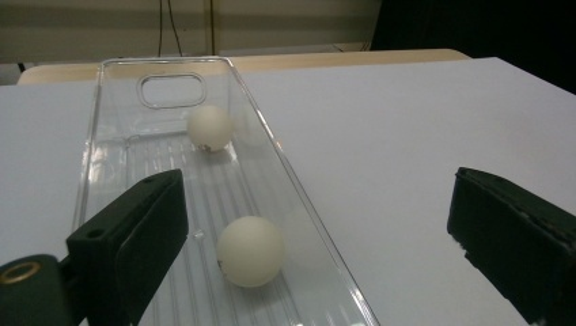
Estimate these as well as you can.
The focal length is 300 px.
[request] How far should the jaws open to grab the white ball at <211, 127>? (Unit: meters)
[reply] approx. 0.039 m
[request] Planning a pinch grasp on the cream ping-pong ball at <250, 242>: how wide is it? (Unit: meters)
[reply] approx. 0.038 m
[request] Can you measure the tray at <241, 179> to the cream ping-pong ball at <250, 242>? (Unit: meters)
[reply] approx. 0.098 m
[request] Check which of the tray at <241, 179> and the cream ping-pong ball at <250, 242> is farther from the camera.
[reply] the tray
